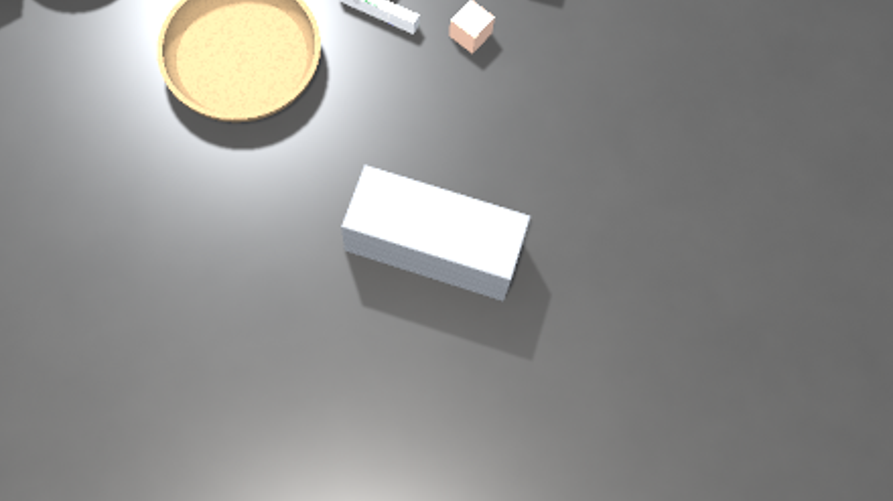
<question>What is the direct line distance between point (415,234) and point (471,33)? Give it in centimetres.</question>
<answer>18.4 cm.</answer>
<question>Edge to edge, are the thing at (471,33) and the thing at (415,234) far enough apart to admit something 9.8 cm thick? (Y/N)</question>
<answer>Y.</answer>
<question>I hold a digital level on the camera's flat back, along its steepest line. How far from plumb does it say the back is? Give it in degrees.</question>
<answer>71 deg.</answer>
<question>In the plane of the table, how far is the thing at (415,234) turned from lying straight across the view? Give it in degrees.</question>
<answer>18 deg.</answer>
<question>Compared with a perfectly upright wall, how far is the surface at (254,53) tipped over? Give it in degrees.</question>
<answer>90 deg.</answer>
